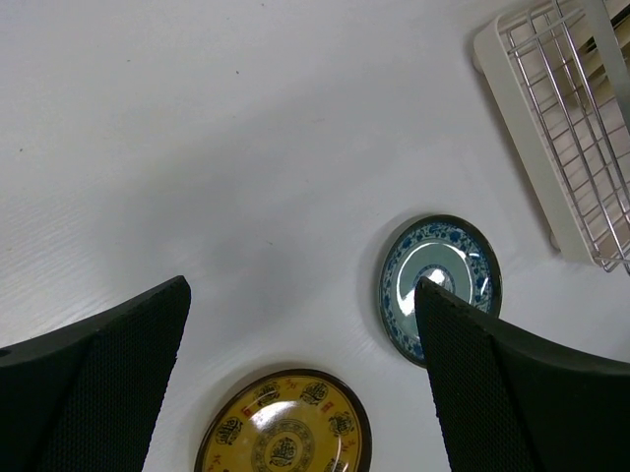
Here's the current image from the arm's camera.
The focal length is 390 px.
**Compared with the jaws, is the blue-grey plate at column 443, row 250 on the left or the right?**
Right, as far as I can tell.

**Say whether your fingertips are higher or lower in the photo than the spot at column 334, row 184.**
In the photo, the fingertips appear lower than the spot at column 334, row 184.

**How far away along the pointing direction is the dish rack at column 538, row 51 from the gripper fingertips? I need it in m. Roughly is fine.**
Approx. 0.32 metres.

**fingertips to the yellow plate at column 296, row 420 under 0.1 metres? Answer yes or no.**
no

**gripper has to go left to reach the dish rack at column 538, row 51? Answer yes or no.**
no

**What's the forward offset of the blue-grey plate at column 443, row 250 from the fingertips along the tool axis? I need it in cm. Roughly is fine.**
16 centimetres ahead.

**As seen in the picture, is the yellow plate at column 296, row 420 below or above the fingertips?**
In the picture, the yellow plate at column 296, row 420 is below the fingertips.

